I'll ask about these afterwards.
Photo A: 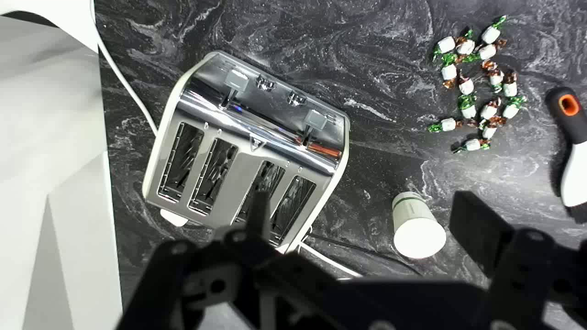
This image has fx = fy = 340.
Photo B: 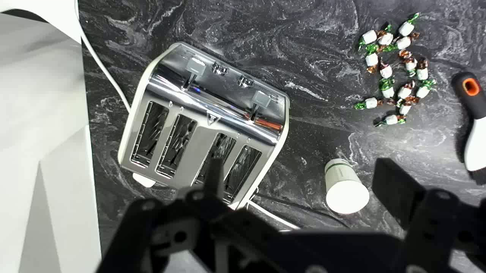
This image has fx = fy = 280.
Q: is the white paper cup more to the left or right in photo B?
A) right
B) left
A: A
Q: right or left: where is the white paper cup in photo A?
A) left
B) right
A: B
